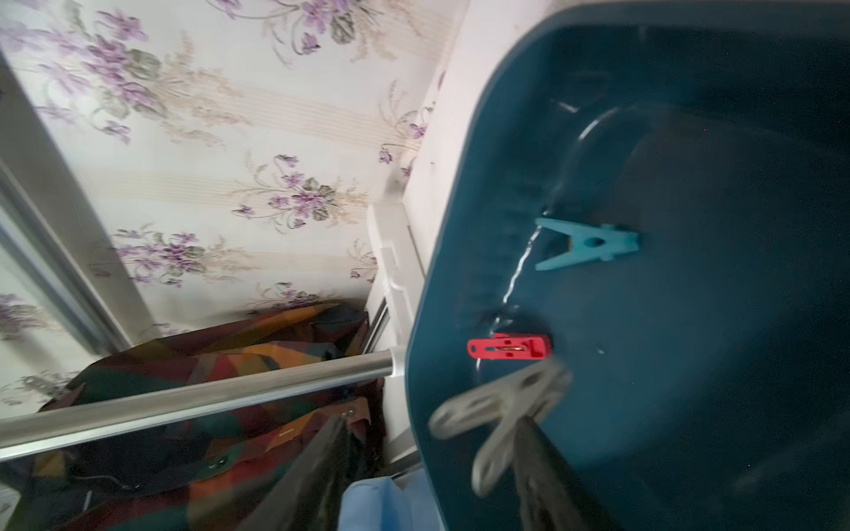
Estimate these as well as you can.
1. Is the red clothespin @ (508, 346) leftwards compared to the claw?
a) Yes
b) No
b
2. how far is the red clothespin @ (508, 346) in front of gripper along the direction its pointing
a) 0.09m
b) 0.34m
c) 0.18m
d) 0.05m
a
3. How far does the teal clothespin @ (589, 243) sit from the gripper fingertips?
a) 0.11m
b) 0.07m
a
4. How far are the tips of the gripper jaws from the dark teal bin @ (459, 230)?
a) 0.33m
b) 0.56m
c) 0.20m
d) 0.12m
d
